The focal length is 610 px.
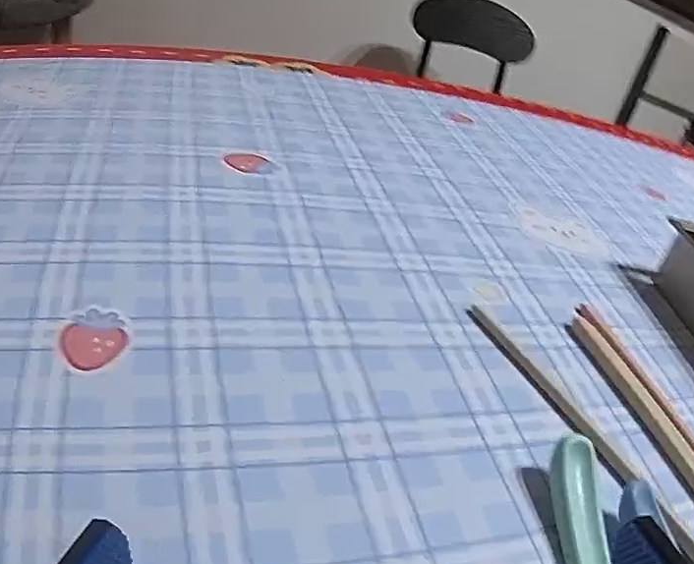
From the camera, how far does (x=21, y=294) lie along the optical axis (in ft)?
0.676

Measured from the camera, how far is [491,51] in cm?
111.8

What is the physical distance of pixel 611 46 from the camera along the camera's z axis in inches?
54.80

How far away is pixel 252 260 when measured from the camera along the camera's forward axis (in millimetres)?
255

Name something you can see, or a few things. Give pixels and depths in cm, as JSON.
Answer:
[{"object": "checked tablecloth", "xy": [177, 339], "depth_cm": 20.6}]

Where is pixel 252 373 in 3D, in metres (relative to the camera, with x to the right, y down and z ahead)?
(-0.032, 0.031, 0.202)

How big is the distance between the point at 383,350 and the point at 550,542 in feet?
0.310

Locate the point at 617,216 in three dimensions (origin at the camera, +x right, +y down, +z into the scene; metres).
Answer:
(0.195, -0.052, 0.408)

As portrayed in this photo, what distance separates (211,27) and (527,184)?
37.53 inches

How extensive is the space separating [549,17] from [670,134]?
589 millimetres

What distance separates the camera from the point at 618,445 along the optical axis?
0.701ft

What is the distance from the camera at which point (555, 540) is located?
171 millimetres

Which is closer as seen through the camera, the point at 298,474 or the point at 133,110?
the point at 298,474

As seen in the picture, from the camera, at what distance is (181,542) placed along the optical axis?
0.475ft

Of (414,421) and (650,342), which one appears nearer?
(414,421)

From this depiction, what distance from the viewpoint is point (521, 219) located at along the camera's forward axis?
35.6 centimetres

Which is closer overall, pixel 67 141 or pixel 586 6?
pixel 67 141

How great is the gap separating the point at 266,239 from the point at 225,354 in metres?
0.078
